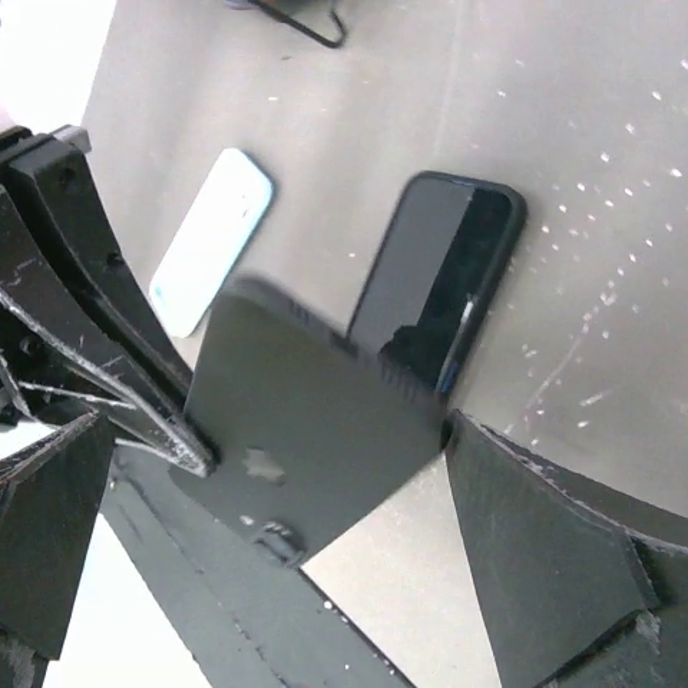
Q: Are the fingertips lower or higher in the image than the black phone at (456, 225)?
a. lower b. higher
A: a. lower
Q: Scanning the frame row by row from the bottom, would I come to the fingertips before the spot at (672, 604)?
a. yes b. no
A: b. no
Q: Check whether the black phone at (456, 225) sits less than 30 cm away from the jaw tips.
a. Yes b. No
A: a. Yes
